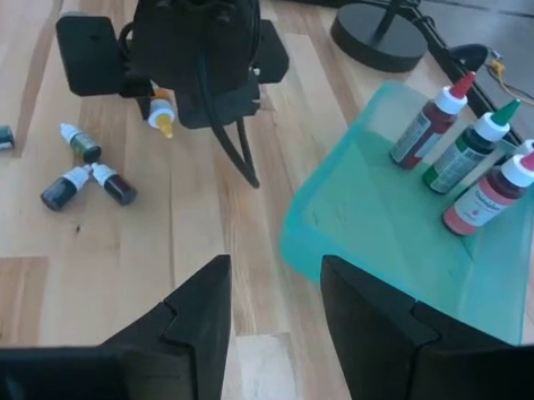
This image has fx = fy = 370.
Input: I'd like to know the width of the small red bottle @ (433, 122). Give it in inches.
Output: 1.3 inches.
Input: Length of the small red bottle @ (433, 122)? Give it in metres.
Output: 0.118 metres.
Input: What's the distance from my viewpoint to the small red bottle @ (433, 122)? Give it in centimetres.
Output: 37.8 centimetres.
